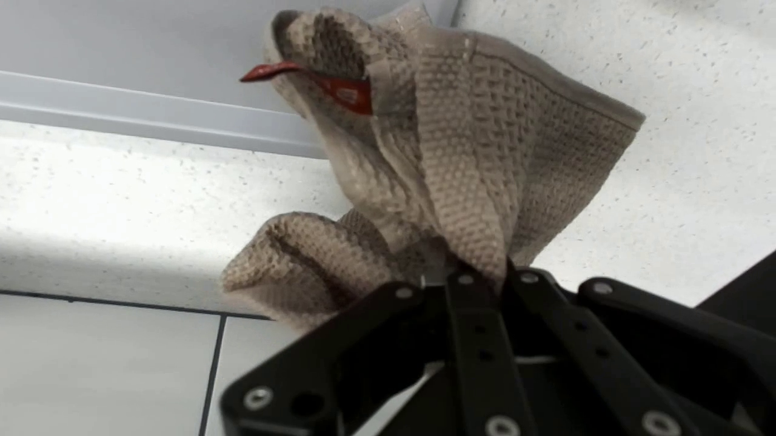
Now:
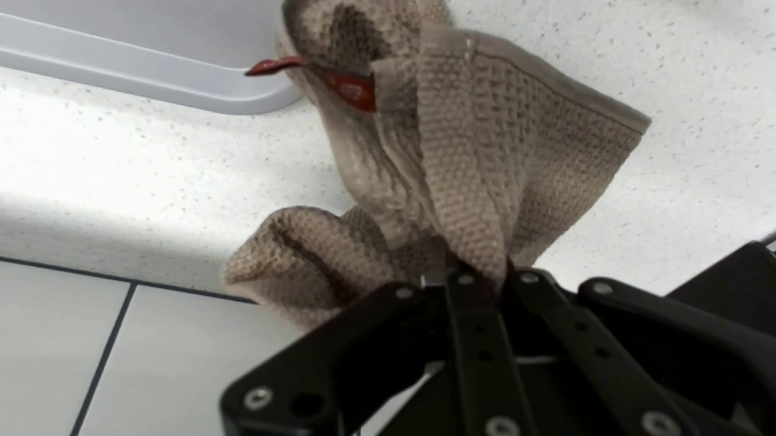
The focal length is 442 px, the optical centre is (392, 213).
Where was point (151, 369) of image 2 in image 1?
hidden
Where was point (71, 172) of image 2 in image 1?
[179, 220]
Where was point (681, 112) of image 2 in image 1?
[735, 119]
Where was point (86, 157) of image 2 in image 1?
[194, 206]
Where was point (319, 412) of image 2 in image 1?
on the gripper
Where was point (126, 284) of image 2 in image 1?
[217, 317]
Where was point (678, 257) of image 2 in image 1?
[732, 252]
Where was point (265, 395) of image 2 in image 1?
on the gripper
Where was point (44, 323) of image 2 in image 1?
[154, 358]
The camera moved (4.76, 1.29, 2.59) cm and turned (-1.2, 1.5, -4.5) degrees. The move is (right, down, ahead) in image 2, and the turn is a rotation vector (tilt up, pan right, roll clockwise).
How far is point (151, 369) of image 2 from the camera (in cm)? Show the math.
Match in image 1: hidden, so can't triangulate
Estimated depth ≈ 33.6 cm
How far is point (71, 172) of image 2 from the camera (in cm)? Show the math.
Match in image 1: (179, 220)
Lens distortion: small
Corrected for the turn = (179, 220) rotated by (1.2, -1.5, 4.5) degrees = (165, 193)
Parallax in x = 165 - 71 = 94 px
Pixels from centre = 165 - 392 = -227 px
Depth = (focal length · move right - pixels from centre · move ahead) / parallax = (442 · 4.76 - (-227) · 2.59) / 94 = (2103.92 - (-587.93)) / 94 = 2691.85 / 94 = 28.6 cm
